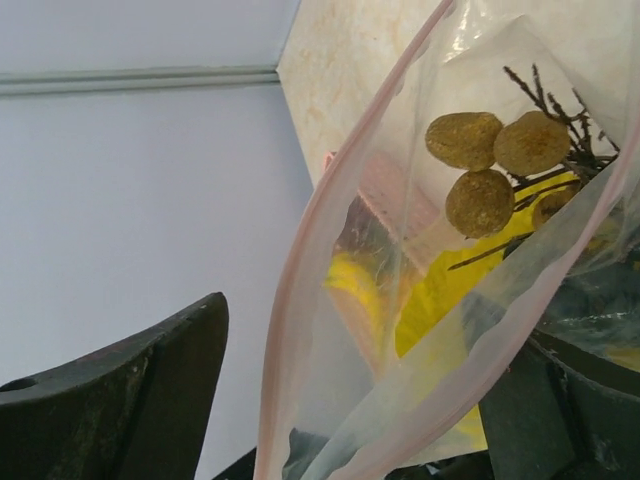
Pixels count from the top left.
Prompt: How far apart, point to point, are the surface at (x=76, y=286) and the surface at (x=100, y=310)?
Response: 5.3 cm

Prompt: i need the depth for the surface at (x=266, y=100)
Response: 92.7 cm

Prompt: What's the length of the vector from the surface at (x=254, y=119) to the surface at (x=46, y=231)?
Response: 42.3 cm

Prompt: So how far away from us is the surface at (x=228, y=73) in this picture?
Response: 89.0 cm

